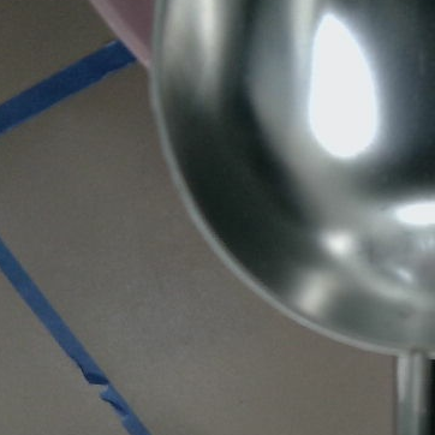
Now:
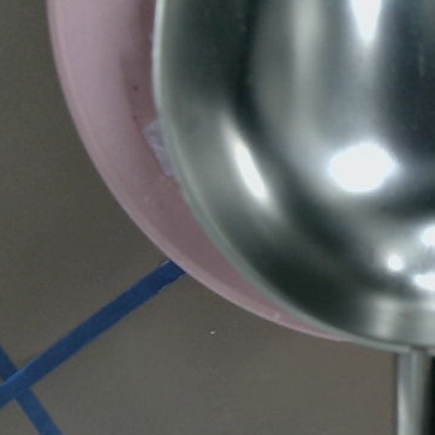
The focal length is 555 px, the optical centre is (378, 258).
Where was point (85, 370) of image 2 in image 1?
[13, 156]
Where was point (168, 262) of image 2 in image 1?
[115, 43]
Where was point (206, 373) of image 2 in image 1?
[155, 179]
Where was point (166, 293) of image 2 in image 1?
[111, 81]
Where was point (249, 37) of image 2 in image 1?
moved
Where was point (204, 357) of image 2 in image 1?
[154, 162]
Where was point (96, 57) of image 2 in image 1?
out of view
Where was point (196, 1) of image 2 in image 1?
moved
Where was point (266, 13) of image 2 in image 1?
moved
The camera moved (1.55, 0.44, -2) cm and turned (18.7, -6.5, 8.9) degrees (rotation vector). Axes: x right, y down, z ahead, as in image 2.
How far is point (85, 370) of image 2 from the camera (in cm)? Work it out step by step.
Match in image 1: (13, 156)
Lens distortion: small
Without the rotation = (13, 156) rotated by (-18.7, 6.5, -8.9) degrees = (98, 389)
Shift in y = 389 − 370 = 19 px
Pixels from centre = 389 − 258 = 131 px
Depth = (focal length × move down − pixels from centre × move ahead) / shift = (555 × 0.44 − 131 × (-2)) / 19 = (244.2 − (-262)) / 19 = 506.2 / 19 = 26.6 cm
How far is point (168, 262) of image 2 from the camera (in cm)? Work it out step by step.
Match in image 1: (115, 43)
Lens distortion: small
Without the rotation = (115, 43) rotated by (-18.7, 6.5, -8.9) degrees = (187, 272)
Shift in x = 187 − 168 = 19 px
Pixels from centre = 187 − 378 = -191 px
Depth = (focal length × move right − pixels from centre × move ahead) / shift = (555 × 1.55 − (-191) × (-2)) / 19 = (860.25 − 382) / 19 = 478.25 / 19 = 25.2 cm
